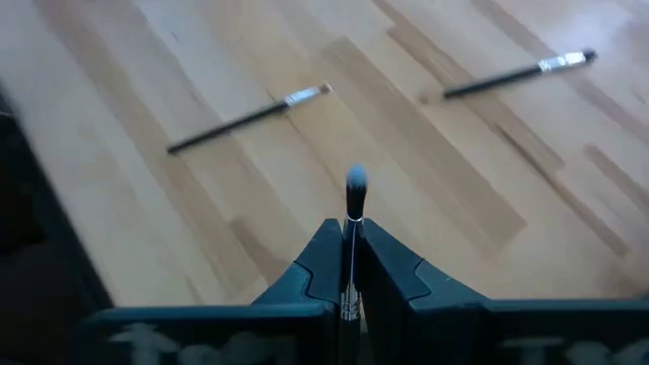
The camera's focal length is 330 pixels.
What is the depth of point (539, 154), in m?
0.26
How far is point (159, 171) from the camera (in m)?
0.27
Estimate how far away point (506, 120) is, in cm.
26.7
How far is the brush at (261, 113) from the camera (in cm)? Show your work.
Physical span ~ 14.5 cm
Endpoints: (169, 154), (329, 85)
Span in the image = sqrt((329 - 169)**2 + (154 - 85)**2) = 174 px
Distance = focal length * physical span / span in the image = 330 * 14.5 / 174 = 27.5 cm
